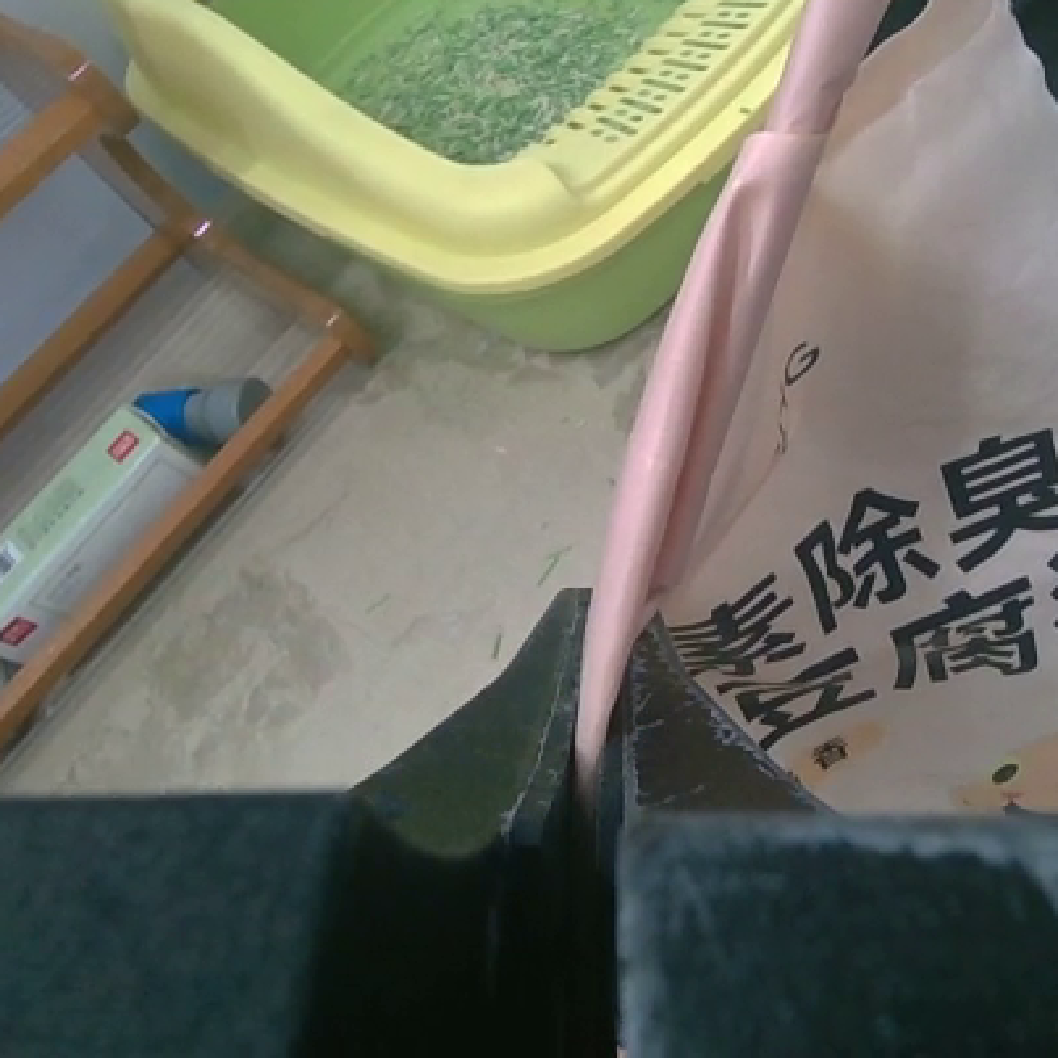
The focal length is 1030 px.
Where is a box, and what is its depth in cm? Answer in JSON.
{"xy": [66, 539], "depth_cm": 42.3}
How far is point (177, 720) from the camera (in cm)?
42.8
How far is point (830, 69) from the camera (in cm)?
10.2
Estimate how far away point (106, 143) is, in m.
0.46
